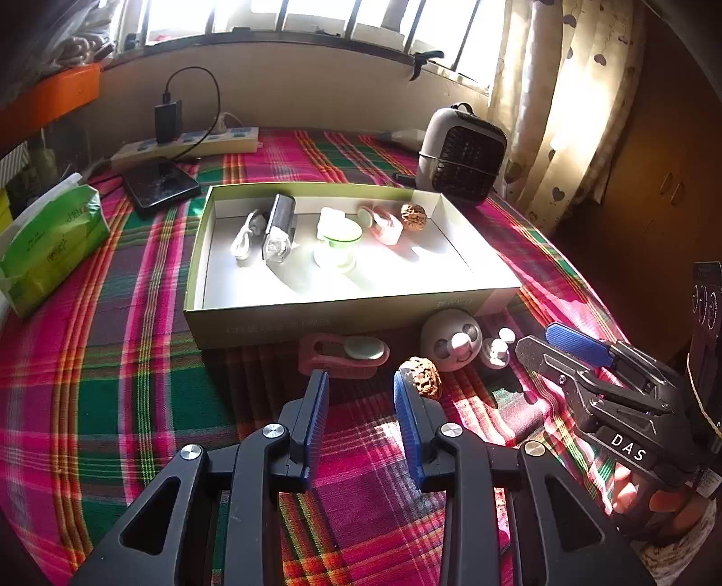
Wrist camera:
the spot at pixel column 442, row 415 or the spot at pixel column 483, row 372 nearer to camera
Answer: Should be the spot at pixel column 442, row 415.
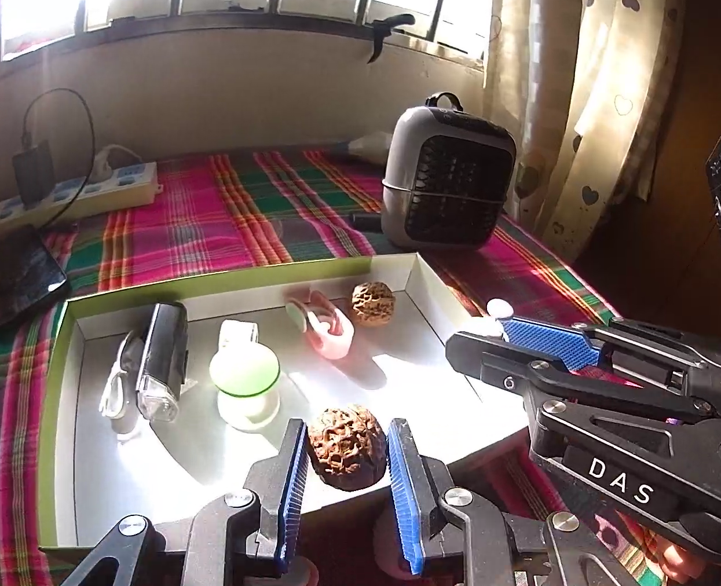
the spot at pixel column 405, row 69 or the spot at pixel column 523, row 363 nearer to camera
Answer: Should be the spot at pixel column 523, row 363.
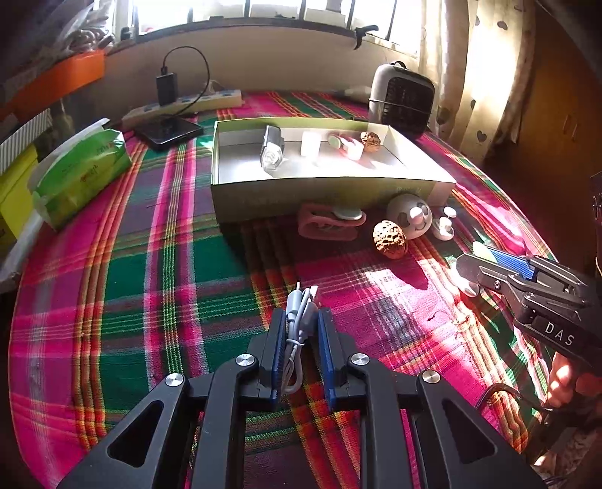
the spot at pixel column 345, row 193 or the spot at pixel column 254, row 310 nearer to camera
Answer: Should be the spot at pixel column 254, row 310.
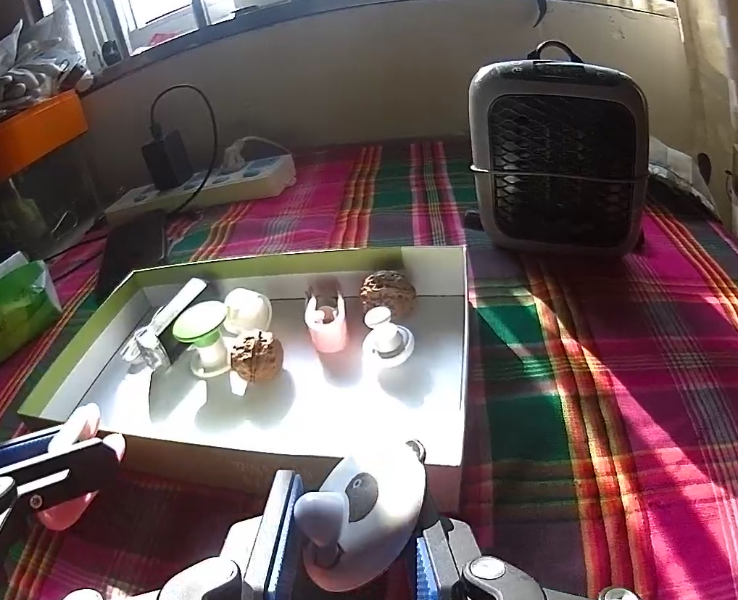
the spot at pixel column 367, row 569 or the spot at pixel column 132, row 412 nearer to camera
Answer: Should be the spot at pixel column 367, row 569.
